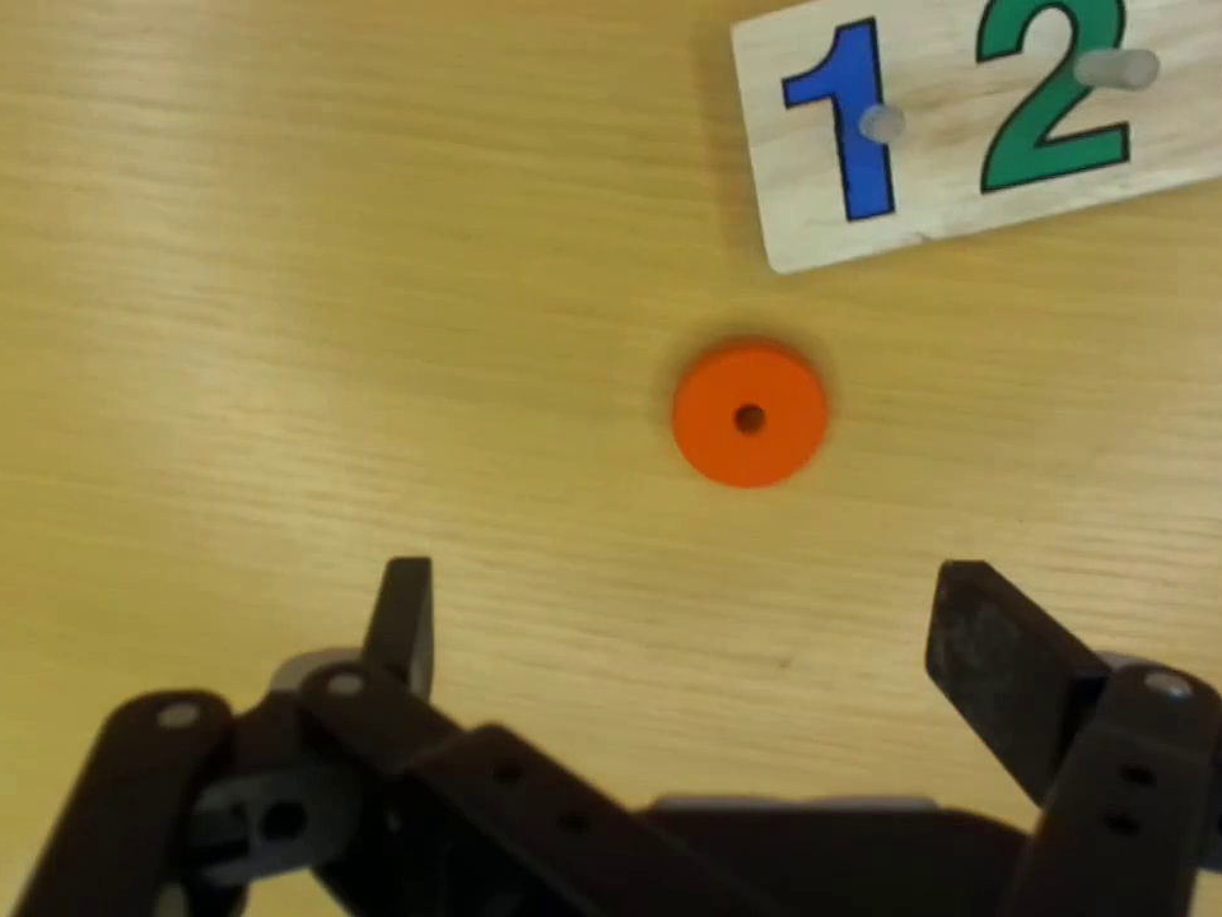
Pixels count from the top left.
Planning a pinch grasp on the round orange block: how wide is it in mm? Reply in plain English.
I'd put it at 37 mm.

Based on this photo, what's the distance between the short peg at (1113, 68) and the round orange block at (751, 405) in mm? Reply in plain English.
They're about 98 mm apart.

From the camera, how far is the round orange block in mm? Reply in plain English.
Somewhere near 232 mm.

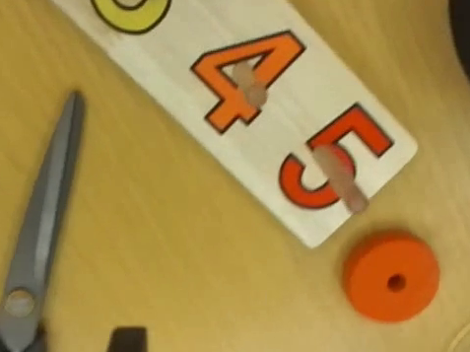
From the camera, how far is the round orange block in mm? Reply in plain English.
Somewhere near 276 mm.

